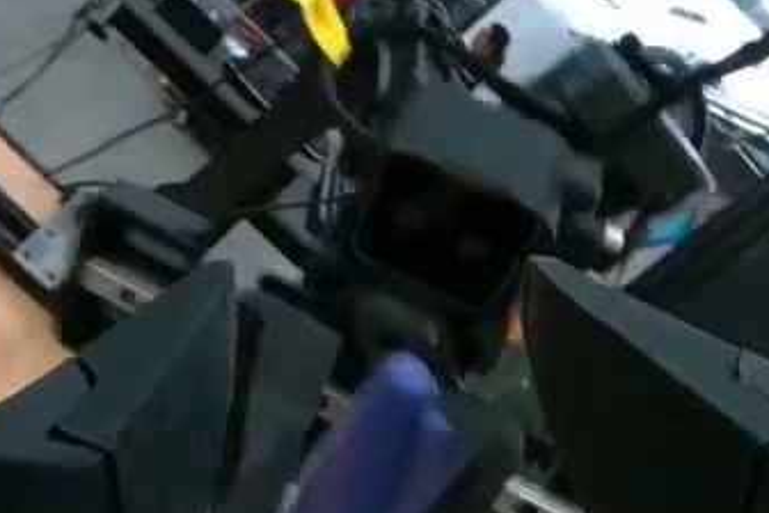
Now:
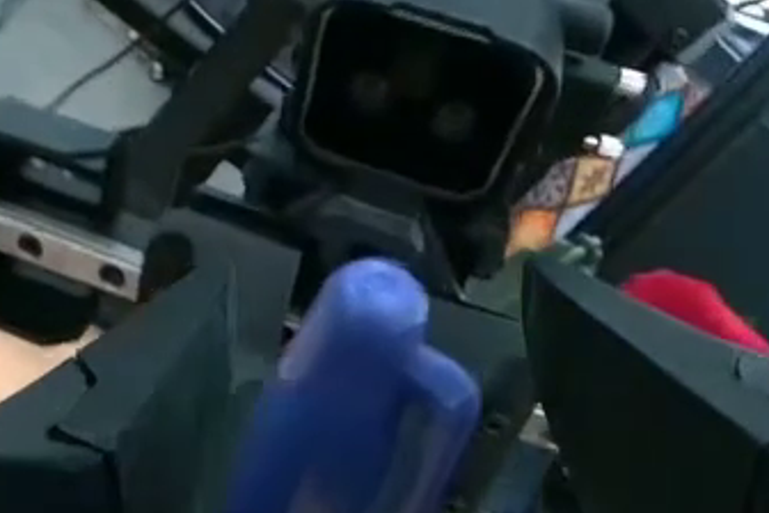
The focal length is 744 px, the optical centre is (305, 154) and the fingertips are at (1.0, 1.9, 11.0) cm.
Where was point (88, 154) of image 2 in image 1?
[184, 232]
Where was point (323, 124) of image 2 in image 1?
[376, 238]
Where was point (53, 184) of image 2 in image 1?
[155, 258]
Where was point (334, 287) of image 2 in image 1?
[373, 375]
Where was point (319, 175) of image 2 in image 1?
[361, 273]
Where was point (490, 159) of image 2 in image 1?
[495, 284]
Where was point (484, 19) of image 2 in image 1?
[504, 179]
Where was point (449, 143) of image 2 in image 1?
[467, 264]
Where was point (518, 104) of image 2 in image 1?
[519, 248]
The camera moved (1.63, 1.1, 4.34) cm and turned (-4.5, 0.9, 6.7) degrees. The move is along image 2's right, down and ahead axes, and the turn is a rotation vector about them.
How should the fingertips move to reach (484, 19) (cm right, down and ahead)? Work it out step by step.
In image 1: (504, 179)
Lens distortion: small
Corrected for the turn = (504, 179) rotated by (4.5, -0.9, -6.7) degrees = (490, 98)
Disparity in y = 98 - 19 = 79 px
Pixels from centre = 98 - 154 = -56 px
Depth = (focal length * move down - pixels from centre * move ahead) / disparity = (744 * 1.1 - (-56) * 4.34) / 79 = (818.4 - (-243.04)) / 79 = 1061.44 / 79 = 13.4 cm
Right of the camera = (x - centre x) * depth / focal length = (484 - 305) * 13.4 / 744 = 3.2 cm
Down from the camera = (y - centre y) * depth / focal length = (19 - 154) * 13.4 / 744 = -2.4 cm
Offset = (right, down, depth) - fingertips = (3.2, -2.4, 13.4) - (1.0, 1.9, 11.0) = (2.2, -4.3, 2.4) cm
Would the fingertips close on that exact spot? no
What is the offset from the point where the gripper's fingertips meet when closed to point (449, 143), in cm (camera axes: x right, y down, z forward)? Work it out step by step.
In image 1: (467, 264)
Lens distortion: small
Corrected for the turn = (467, 264) rotated by (4.5, -0.9, -6.7) degrees = (462, 186)
Disparity in y = 186 - 143 = 43 px
Pixels from centre = 186 - 154 = 32 px
Depth = (focal length * move down - pixels from centre * move ahead) / disparity = (744 * 1.1 - 32 * 4.34) / 43 = (818.4 - 138.88) / 43 = 679.52 / 43 = 15.8 cm
Right of the camera = (x - centre x) * depth / focal length = (449 - 305) * 15.8 / 744 = 3.1 cm
Down from the camera = (y - centre y) * depth / focal length = (143 - 154) * 15.8 / 744 = -0.2 cm
Offset = (right, down, depth) - fingertips = (3.1, -0.2, 15.8) - (1.0, 1.9, 11.0) = (2.1, -2.1, 4.8) cm
Would the fingertips close on that exact spot? no
